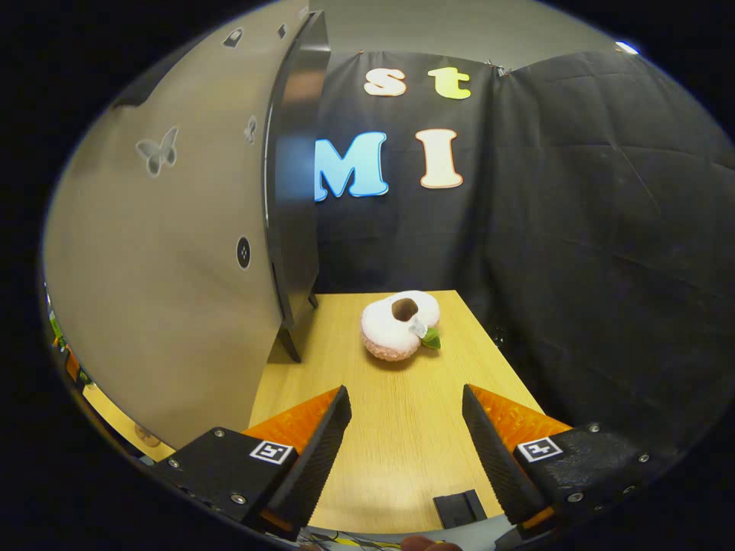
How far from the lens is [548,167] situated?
21.10 inches

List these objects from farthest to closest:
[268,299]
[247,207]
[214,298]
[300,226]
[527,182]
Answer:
[527,182]
[300,226]
[268,299]
[247,207]
[214,298]

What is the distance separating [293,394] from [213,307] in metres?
0.269

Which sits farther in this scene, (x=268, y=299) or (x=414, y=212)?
(x=414, y=212)

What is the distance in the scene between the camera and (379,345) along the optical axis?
0.402m

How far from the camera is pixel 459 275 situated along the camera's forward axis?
2.789ft

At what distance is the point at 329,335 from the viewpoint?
1.750 feet

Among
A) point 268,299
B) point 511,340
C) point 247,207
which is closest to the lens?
point 247,207

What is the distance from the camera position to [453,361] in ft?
1.387

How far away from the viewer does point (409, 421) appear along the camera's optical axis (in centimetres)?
30.3

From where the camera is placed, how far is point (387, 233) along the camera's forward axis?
0.809 m

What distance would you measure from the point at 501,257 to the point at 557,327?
33.7 cm

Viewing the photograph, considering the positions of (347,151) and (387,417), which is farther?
(347,151)

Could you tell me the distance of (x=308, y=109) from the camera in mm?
429

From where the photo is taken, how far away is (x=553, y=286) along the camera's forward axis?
564 mm

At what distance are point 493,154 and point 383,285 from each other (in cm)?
71.2

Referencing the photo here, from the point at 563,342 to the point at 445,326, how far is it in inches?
15.62

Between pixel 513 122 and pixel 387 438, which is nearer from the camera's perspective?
pixel 387 438

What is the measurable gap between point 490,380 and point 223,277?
17.41 inches

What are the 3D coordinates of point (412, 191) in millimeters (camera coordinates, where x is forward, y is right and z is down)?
(787, 146, -330)

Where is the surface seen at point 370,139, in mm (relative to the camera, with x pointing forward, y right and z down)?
(764, -8, -561)

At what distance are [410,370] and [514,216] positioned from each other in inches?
25.83

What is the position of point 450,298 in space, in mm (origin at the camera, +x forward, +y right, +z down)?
(663, 236, 76)
